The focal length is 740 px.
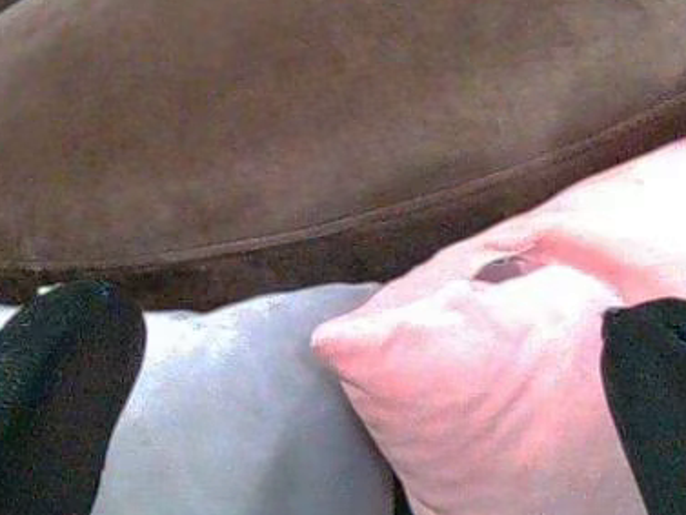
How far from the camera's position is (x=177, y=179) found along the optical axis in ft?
1.265

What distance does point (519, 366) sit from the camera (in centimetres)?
30.3

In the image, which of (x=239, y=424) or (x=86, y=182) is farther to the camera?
(x=86, y=182)

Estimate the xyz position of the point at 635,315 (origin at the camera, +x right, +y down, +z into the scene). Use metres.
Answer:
(0.037, 0.008, 0.097)

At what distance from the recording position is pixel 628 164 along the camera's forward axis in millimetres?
358

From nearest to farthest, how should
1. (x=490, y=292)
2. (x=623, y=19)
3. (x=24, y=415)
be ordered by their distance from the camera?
(x=24, y=415), (x=490, y=292), (x=623, y=19)

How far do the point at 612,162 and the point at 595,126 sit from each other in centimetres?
2.1

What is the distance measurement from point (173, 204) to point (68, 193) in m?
0.066

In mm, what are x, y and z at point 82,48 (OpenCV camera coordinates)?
(-163, -131, 457)

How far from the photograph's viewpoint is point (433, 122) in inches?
14.36

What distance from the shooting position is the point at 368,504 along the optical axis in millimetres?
357

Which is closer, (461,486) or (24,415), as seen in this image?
(24,415)

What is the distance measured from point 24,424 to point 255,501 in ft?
0.963

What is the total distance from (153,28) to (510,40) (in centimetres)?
21.3

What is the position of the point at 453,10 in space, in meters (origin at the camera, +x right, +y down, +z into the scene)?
(0.058, -0.129, 0.392)

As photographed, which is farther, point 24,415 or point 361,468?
point 361,468

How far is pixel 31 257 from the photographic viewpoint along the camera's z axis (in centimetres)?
41.3

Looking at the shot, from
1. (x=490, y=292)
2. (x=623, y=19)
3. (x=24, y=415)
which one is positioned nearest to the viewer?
(x=24, y=415)

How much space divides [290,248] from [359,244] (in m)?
0.035

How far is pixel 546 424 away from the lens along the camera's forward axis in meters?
0.306

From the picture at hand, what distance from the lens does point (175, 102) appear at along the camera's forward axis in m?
0.403

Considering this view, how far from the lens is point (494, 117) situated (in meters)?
0.362

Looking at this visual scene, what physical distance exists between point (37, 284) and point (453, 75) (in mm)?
261
